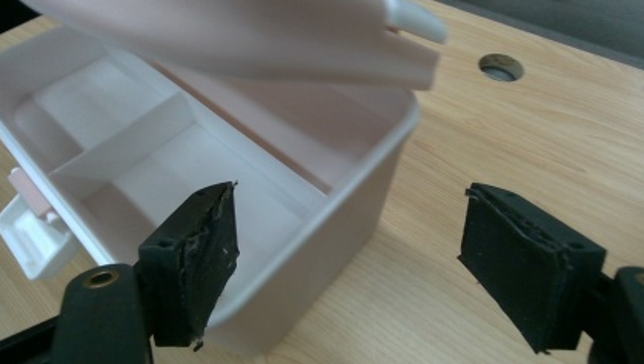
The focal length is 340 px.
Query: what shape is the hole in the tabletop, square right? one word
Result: Round
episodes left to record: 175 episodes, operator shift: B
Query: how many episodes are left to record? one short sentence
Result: There are 175 episodes left to record.
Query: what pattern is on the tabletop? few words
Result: Light wood grain
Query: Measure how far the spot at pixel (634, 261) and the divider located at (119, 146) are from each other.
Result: 0.424 meters
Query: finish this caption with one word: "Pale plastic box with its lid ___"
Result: Open
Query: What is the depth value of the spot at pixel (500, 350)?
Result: 0.222 meters
